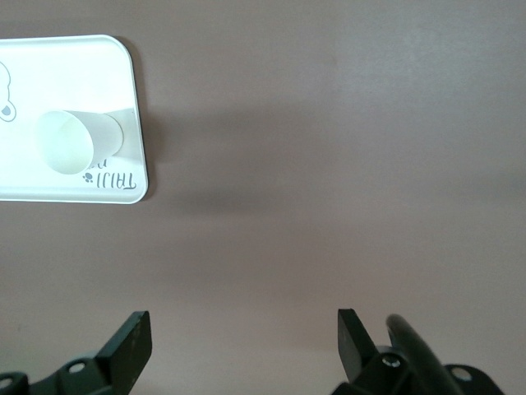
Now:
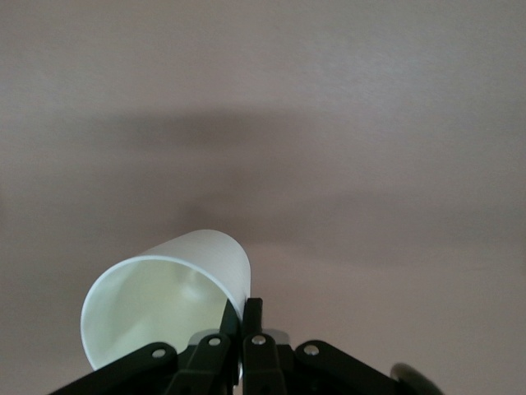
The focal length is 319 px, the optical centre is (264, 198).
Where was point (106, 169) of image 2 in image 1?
[248, 139]
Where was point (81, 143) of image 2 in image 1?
[231, 120]
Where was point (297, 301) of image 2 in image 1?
[388, 235]
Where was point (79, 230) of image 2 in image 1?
[224, 185]
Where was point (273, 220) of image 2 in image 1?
[372, 171]
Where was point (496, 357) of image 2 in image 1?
out of view
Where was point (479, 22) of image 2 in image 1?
out of view
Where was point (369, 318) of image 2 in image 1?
[445, 247]
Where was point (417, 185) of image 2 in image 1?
[485, 140]
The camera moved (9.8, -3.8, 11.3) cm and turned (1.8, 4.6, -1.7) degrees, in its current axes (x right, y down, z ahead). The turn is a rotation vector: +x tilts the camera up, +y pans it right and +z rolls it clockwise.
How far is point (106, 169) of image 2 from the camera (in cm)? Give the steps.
Same point in image 1: (248, 139)
Lens distortion: small
Without the rotation = (248, 139) rotated by (-1.8, -4.6, 1.7) degrees = (224, 148)
Disparity in x = 224 − 106 = 118 px
Pixels from centre = 224 − 264 = -40 px
Depth = (focal length × move right − pixels from centre × move ahead) / disparity = (319 × 9.8 − (-40) × 11.3) / 118 = (3126.2 − (-452)) / 118 = 3578.2 / 118 = 30.3 cm
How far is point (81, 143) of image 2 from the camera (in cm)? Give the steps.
Same point in image 1: (231, 120)
Lens distortion: small
Without the rotation = (231, 120) rotated by (-1.8, -4.6, 1.7) degrees = (207, 128)
Disparity in x = 207 − 81 = 126 px
Pixels from centre = 207 − 264 = -57 px
Depth = (focal length × move right − pixels from centre × move ahead) / disparity = (319 × 9.8 − (-57) × 11.3) / 126 = (3126.2 − (-644.1)) / 126 = 3770.3 / 126 = 29.9 cm
